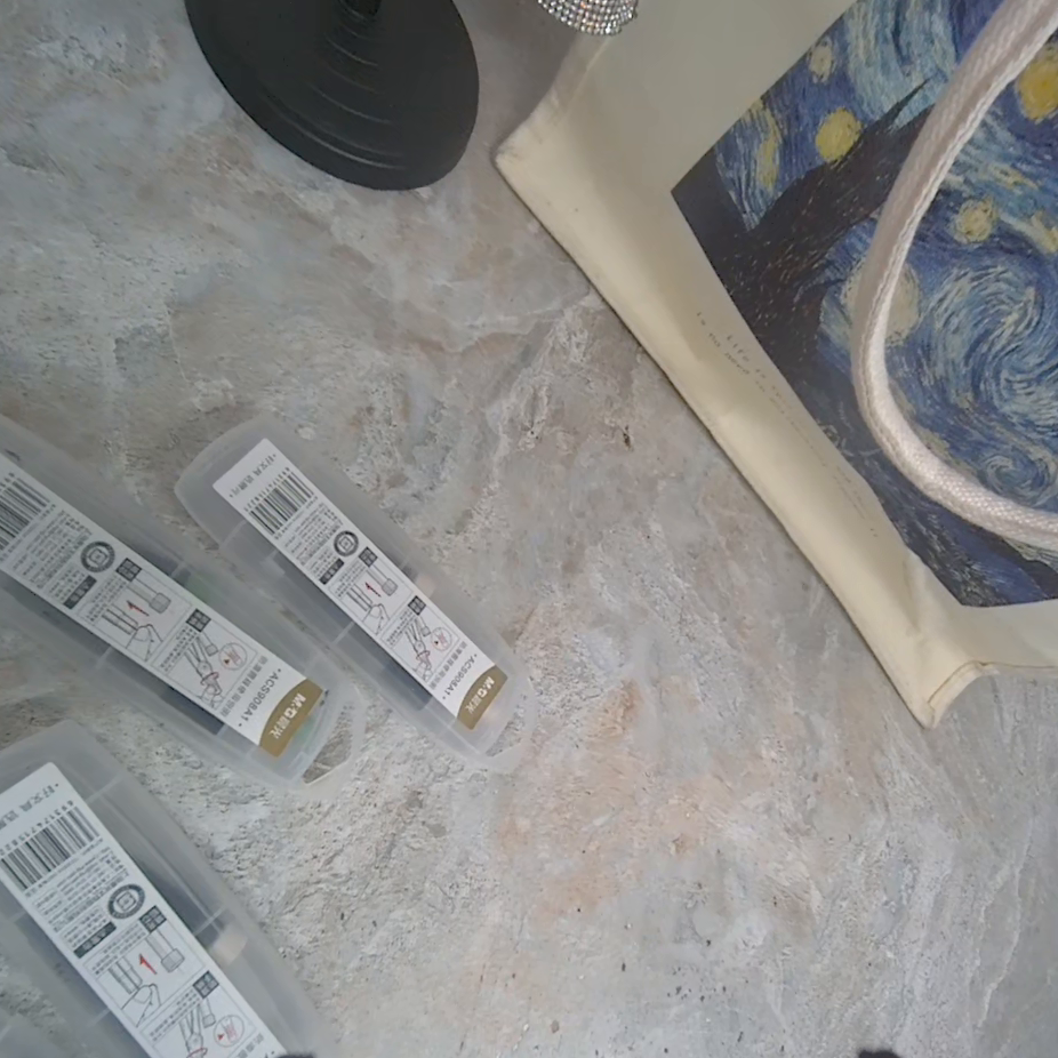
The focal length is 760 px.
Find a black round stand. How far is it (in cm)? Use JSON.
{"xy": [322, 15], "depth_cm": 28.8}
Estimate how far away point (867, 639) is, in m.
0.407
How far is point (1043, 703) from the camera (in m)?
0.500
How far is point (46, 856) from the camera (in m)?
0.195
